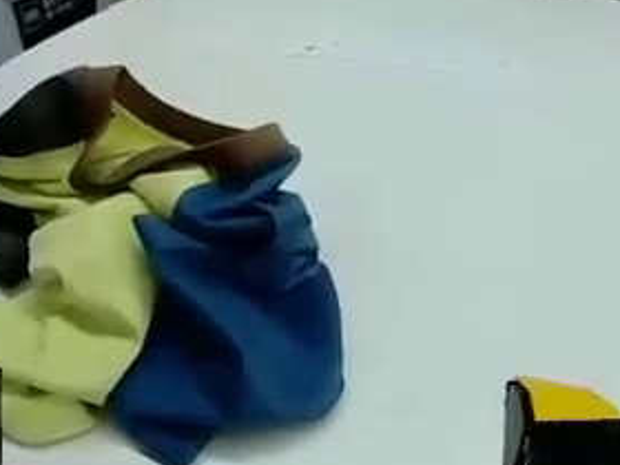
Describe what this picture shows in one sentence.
A crumpled garment in yellow-green, blue, brown and black lies on a white surface, with part of a yellow and black object visible in the lower right corner.
From the camera, how far is the spot at pixel <448, 122>?
roughly 14.6 inches
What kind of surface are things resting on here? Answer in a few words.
A smooth white tabletop
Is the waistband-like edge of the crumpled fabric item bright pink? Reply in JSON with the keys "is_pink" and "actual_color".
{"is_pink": false, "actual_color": "brown"}
Out of the spot at pixel <519, 284> and the garment at pixel <149, 277>, which one is the farther away?
the spot at pixel <519, 284>
Estimate the camera's range to the spot at pixel <211, 459>.
roughly 6.7 inches
Which is further off, the spot at pixel <116, 437> or the spot at pixel <131, 21>?
the spot at pixel <131, 21>
